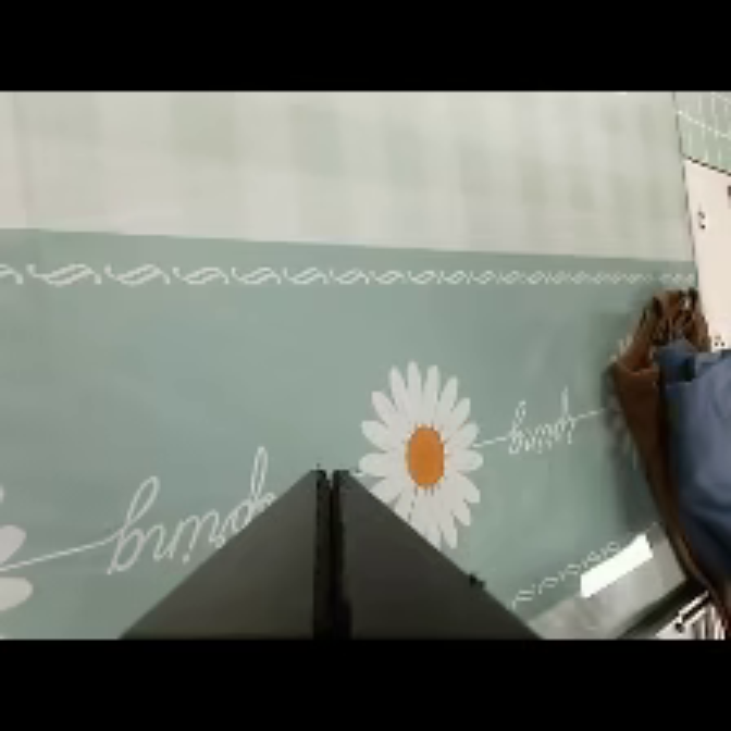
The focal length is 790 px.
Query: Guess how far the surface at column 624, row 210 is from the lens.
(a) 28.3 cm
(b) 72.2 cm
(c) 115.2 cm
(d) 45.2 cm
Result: (b) 72.2 cm
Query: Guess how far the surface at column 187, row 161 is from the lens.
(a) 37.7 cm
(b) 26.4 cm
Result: (a) 37.7 cm
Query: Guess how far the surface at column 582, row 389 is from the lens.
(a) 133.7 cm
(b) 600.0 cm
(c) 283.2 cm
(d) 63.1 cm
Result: (d) 63.1 cm
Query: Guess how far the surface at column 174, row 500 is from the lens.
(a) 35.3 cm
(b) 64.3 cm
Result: (a) 35.3 cm
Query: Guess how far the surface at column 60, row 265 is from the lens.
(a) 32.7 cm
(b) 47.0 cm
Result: (a) 32.7 cm
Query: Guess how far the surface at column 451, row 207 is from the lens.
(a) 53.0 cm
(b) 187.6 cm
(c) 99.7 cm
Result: (a) 53.0 cm
